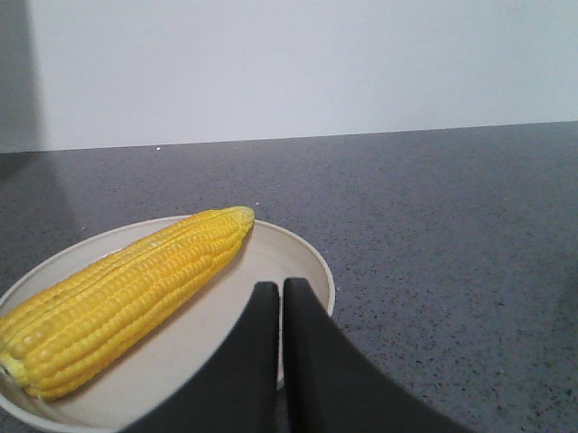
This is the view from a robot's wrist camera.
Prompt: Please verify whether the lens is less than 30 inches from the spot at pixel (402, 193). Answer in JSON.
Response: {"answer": true}

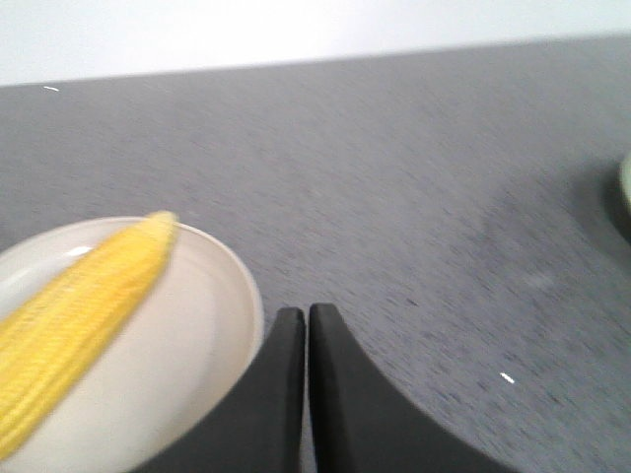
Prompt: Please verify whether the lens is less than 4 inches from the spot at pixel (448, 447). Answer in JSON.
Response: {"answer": true}

